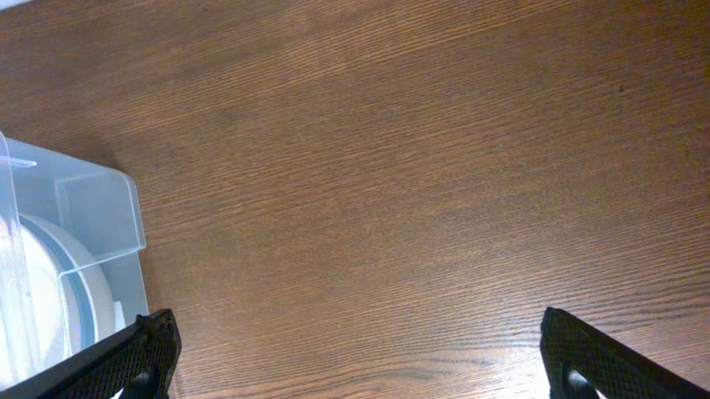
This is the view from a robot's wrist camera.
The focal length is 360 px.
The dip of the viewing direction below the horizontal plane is 86 degrees.
